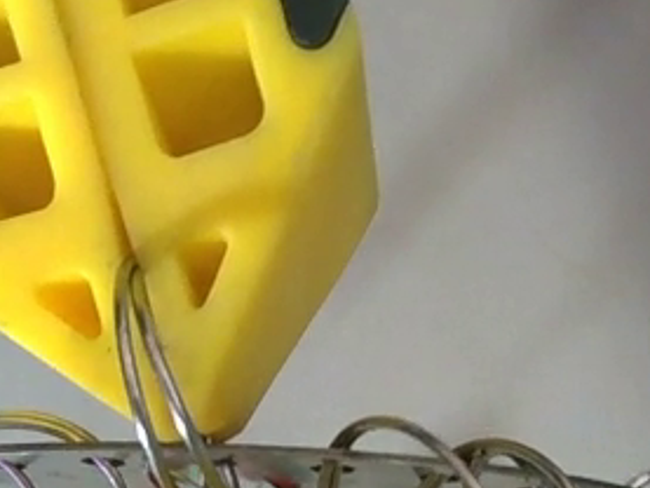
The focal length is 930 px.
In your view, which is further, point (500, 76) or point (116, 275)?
point (500, 76)

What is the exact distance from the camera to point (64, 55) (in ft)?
0.266

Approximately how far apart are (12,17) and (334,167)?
32 millimetres

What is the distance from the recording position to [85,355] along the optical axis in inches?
3.21

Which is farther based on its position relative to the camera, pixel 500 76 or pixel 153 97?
pixel 500 76

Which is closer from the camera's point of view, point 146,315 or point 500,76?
point 146,315

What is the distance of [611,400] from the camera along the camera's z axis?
0.992ft

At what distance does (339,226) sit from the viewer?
0.300 ft

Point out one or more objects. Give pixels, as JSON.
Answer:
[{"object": "keyring", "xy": [414, 472]}]

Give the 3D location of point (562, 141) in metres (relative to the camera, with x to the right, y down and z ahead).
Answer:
(0.092, -0.040, 0.369)

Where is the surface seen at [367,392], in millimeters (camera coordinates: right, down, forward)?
(14, 49, 305)

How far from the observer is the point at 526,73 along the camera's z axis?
39.1 centimetres

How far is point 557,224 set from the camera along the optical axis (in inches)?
13.58

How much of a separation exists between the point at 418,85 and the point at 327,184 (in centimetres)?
31.2

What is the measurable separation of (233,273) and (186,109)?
0.055ft

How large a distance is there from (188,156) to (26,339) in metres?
0.022

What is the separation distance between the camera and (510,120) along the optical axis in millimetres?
376

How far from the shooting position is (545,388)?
30.5 cm
